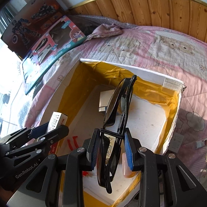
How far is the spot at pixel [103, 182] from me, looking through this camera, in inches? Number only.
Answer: 3.6
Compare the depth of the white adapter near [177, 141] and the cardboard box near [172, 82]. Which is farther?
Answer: white adapter
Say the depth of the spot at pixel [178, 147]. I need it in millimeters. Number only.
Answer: 151
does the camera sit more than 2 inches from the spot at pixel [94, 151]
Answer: yes
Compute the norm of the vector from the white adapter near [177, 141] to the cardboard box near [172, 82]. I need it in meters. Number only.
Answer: 0.132
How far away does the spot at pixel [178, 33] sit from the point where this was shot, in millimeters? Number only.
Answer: 256
